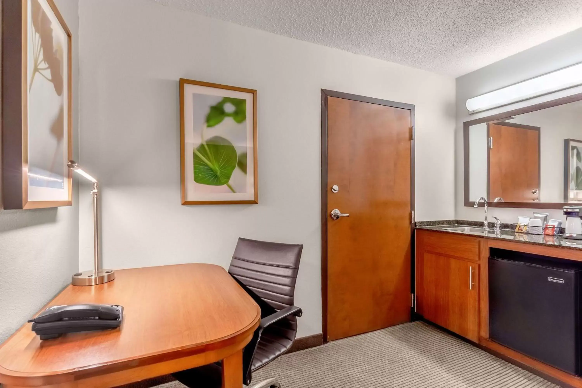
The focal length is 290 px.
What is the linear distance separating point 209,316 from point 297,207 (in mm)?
1411

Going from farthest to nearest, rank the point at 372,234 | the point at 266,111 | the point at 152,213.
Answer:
1. the point at 372,234
2. the point at 266,111
3. the point at 152,213

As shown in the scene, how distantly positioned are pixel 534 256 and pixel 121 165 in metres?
2.92

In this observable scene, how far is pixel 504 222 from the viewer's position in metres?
2.62

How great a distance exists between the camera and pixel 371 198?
8.50 feet

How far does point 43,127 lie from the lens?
112 cm

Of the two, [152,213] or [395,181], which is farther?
[395,181]

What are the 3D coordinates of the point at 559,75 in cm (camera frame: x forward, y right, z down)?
(222, 206, -91)

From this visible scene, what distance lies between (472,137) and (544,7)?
3.90 feet

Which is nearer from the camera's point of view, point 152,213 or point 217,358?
point 217,358

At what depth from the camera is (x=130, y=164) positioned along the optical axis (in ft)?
5.92

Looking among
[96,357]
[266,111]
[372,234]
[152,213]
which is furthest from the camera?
[372,234]

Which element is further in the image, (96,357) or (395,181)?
(395,181)

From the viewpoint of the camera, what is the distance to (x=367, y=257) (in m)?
2.56

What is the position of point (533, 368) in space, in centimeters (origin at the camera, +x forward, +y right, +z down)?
(197, 165, 119)

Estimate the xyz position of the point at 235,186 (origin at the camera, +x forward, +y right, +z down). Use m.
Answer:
(2.06, -0.39, -0.05)

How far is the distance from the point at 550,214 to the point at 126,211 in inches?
124

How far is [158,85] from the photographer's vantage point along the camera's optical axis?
1875mm

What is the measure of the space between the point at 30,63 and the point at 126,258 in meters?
1.16

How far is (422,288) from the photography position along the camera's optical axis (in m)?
2.72

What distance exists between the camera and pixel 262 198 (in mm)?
2180

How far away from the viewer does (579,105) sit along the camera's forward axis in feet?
7.02

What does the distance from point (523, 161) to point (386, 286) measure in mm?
1611
